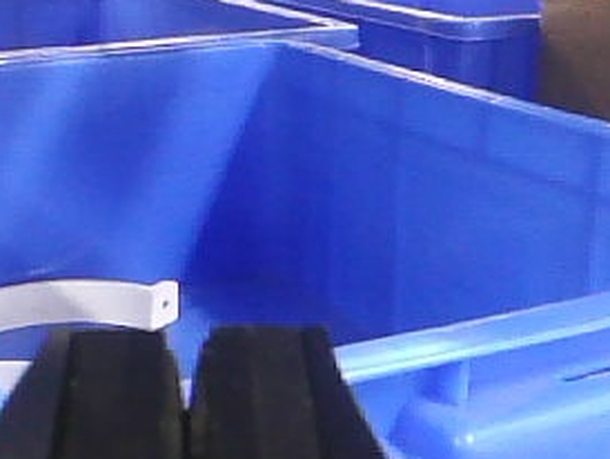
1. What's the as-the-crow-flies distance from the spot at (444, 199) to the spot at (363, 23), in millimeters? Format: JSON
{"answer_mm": 364}
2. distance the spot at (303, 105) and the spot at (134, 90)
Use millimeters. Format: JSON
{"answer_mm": 105}
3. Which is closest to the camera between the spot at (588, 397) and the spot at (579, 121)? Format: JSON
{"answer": "spot at (588, 397)"}
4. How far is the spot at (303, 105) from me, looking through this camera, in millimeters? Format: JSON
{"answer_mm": 684}
